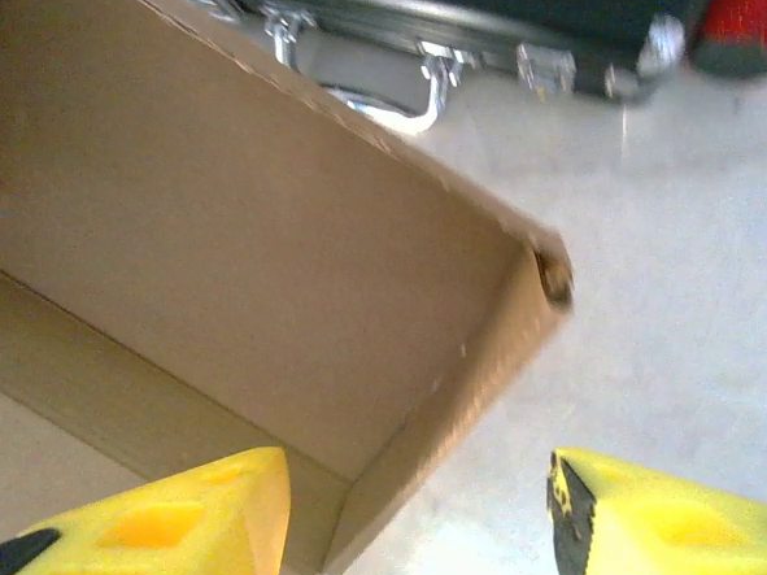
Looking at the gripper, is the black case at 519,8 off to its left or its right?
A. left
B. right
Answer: B.
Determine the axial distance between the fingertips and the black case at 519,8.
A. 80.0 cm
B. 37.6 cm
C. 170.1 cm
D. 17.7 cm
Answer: D.
